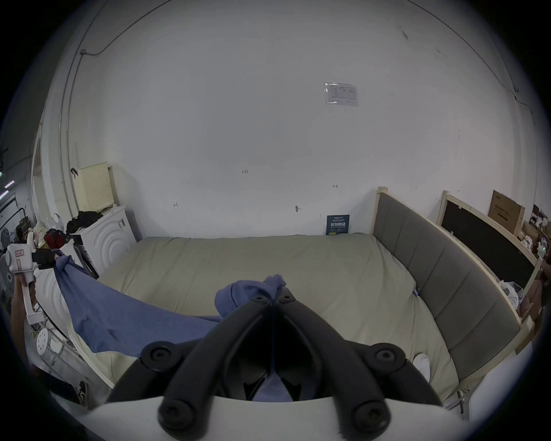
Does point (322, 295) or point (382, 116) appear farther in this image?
point (382, 116)

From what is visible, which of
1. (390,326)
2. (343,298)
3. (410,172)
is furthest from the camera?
(410,172)

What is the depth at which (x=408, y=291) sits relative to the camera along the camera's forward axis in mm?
517

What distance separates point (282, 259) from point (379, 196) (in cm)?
78.6

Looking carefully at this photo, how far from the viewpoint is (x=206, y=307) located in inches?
24.04

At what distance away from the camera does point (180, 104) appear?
86.5 centimetres

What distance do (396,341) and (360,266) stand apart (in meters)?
0.436

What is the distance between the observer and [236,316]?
0.244 feet

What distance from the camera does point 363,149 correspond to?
0.933 metres

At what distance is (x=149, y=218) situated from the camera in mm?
1260

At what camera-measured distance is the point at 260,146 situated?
986 millimetres

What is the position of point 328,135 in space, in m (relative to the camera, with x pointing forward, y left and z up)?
(0.926, -0.342, 0.551)

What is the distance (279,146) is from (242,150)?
0.244 m

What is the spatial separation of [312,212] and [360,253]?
442mm

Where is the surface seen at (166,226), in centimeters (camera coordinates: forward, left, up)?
(127.7, 99.3, -5.4)

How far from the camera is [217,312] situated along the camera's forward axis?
1.920 ft

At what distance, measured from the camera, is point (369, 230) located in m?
1.160

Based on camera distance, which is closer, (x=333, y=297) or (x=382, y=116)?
(x=333, y=297)

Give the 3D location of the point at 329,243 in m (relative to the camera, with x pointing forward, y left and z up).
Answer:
(1.015, -0.349, -0.144)

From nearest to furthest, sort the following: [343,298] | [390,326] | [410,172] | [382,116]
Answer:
1. [390,326]
2. [343,298]
3. [382,116]
4. [410,172]

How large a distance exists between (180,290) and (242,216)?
0.675 metres

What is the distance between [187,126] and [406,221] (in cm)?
150.6

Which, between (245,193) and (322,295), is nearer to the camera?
(322,295)
